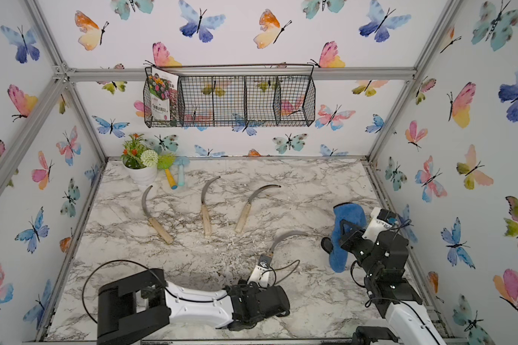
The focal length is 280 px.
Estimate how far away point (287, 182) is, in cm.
115.2
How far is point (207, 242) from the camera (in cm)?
97.5
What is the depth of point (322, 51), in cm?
92.3
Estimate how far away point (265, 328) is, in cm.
80.8
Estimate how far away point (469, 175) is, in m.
0.771
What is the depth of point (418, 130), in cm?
97.7
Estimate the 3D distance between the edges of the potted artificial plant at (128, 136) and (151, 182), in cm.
19.2
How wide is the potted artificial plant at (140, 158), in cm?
15.9
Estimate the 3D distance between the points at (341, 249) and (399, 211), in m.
0.510
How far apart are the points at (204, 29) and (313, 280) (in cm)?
85.2
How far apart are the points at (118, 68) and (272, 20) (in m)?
0.522
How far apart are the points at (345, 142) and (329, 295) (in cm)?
64.6
